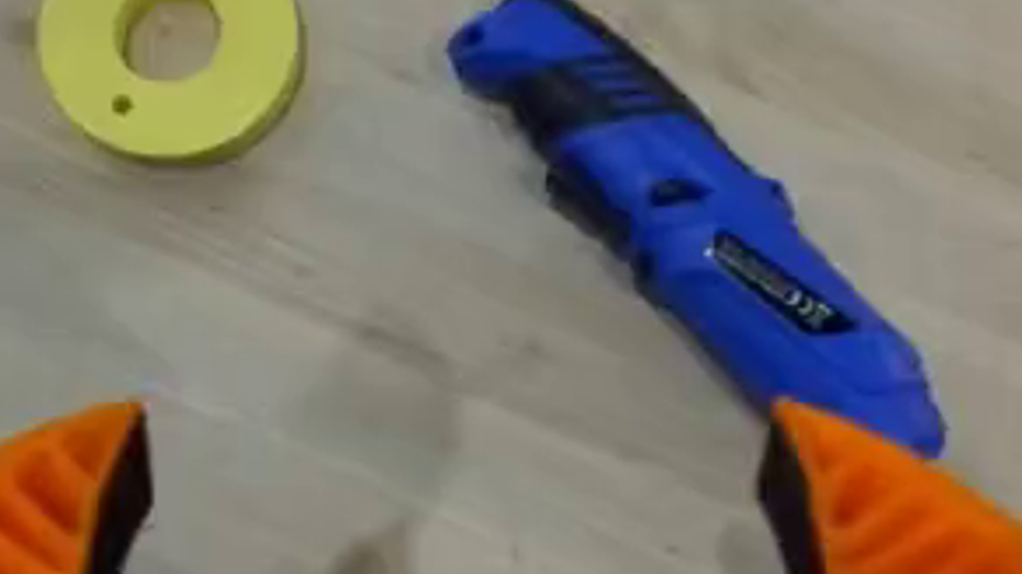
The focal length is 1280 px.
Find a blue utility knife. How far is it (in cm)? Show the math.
Position in the image: (694, 215)
Opposite edges: (646, 292), (767, 176)
Apparent size = √((767 − 646)² + (292 − 176)²) = 168 px
Actual size ≈ 5.5 cm
Distance from the camera = focal length × actual size / apparent size = 1280 × 5.5 / 168 = 41.9 cm
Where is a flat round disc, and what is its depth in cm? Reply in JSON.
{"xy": [173, 36], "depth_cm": 45.1}
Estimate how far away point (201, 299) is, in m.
0.44
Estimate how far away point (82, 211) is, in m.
0.45
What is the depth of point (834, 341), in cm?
39.4
